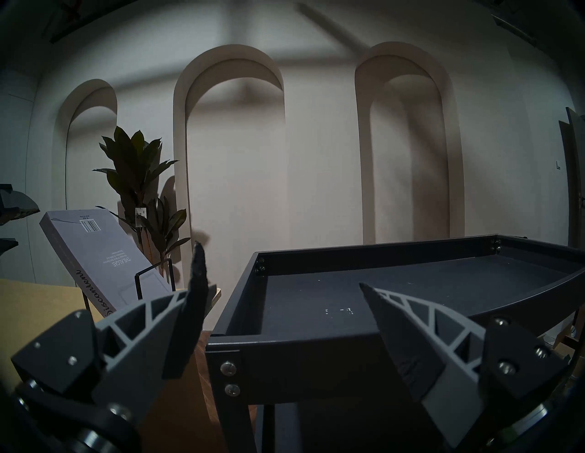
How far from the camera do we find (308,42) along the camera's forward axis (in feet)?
4.696

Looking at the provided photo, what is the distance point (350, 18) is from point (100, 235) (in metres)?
2.065

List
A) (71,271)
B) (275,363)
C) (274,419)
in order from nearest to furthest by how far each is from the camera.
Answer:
(275,363), (71,271), (274,419)

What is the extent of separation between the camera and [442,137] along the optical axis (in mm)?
1636

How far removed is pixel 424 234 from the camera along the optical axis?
5.561 feet

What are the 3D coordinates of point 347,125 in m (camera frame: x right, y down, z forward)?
(0.398, -0.684, 1.469)

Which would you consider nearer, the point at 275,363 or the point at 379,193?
the point at 275,363

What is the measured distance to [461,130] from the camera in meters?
1.443

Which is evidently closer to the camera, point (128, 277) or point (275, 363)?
point (275, 363)

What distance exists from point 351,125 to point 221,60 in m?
1.150

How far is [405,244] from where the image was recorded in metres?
0.514

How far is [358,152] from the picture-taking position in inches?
58.29

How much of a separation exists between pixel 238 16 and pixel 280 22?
13.04 inches

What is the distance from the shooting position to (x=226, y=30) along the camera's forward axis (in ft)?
4.681

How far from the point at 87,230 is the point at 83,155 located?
2.119m

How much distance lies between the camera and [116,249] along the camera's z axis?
0.387 m

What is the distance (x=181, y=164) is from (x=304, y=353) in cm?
176.4

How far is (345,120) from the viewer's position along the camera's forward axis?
1.467 meters

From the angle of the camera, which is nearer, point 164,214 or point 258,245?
point 164,214

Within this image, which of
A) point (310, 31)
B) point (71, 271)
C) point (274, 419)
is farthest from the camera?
point (310, 31)

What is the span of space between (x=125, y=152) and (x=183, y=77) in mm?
763

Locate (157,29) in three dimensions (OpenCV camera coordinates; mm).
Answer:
(-1064, -1593, 1424)

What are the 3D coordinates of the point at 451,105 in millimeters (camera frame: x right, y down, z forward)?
(1245, -929, 1485)
